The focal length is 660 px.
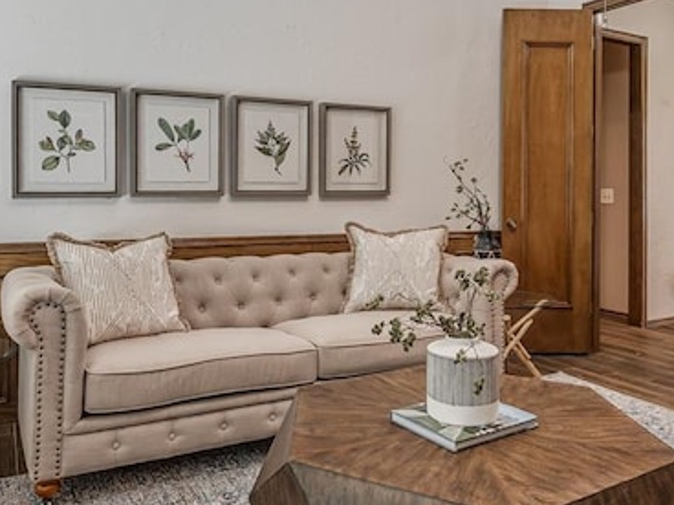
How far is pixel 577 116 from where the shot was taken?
15.1 feet

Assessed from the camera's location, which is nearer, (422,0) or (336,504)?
(336,504)

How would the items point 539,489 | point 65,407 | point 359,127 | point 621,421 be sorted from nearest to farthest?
point 539,489, point 621,421, point 65,407, point 359,127

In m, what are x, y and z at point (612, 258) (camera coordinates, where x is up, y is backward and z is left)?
(-0.05, -6.05, -2.58)

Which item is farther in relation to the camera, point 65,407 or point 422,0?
point 422,0

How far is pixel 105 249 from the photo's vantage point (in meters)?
3.13

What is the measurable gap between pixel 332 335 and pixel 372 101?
1.81m

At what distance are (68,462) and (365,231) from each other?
195 cm

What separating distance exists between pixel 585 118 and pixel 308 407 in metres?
3.41

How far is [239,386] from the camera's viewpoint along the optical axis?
2864 mm

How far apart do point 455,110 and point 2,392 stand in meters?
3.25

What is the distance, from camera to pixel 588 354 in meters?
4.78

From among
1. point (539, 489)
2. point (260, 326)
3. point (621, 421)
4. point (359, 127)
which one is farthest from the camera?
point (359, 127)

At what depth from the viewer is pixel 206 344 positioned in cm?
289

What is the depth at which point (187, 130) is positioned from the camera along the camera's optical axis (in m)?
3.71

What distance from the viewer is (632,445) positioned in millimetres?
1833

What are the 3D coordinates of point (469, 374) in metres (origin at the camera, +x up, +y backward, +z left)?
(-0.35, -1.93, -0.39)

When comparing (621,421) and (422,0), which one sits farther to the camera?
(422,0)

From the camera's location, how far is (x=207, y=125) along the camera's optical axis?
3767mm

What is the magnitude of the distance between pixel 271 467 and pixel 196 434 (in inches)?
37.6

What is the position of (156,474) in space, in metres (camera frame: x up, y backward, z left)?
(-0.90, -2.85, 0.73)

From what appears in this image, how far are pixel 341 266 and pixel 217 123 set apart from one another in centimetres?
110

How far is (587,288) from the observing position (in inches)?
185
